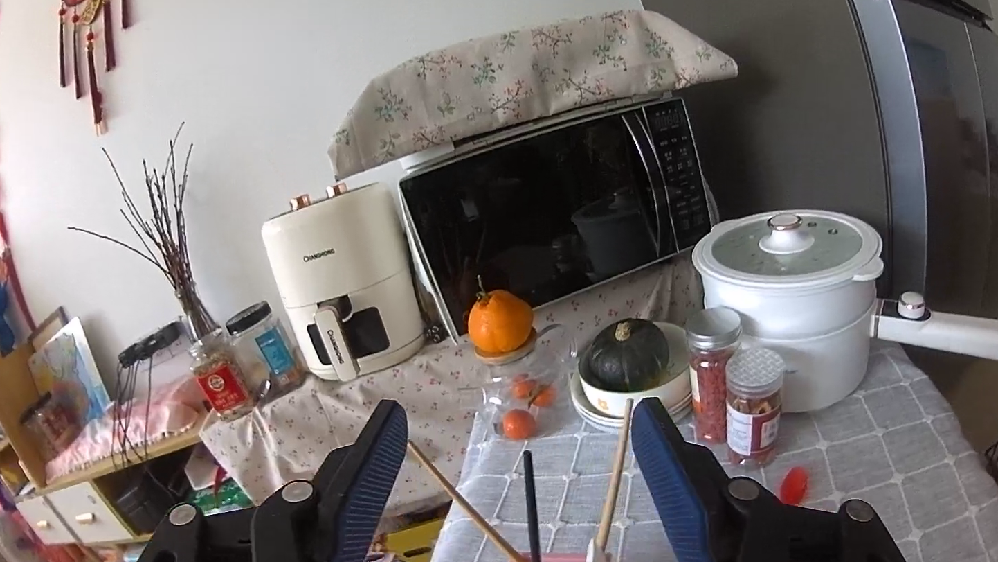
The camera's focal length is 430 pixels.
Given the white electric pot at (801,273) and the green squash at (628,354), return the one farther from the camera.
Answer: green squash
is the green squash at (628,354) over 1.9 inches wide
Answer: yes
distance from the green squash at (628,354) to the white electric pot at (801,273), in inches? Leave out the unit.
Answer: 8.5
